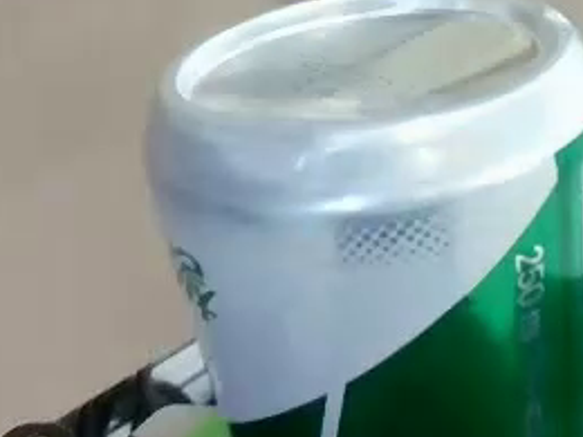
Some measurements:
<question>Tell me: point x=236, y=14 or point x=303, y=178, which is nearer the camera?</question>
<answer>Point x=303, y=178, by the look of it.</answer>
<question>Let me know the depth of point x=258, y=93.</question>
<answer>Estimated at 9.5 centimetres.</answer>
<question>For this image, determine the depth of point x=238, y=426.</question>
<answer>About 10.6 centimetres from the camera.</answer>
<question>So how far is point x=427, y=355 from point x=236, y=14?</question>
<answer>I get 44.5 centimetres.</answer>
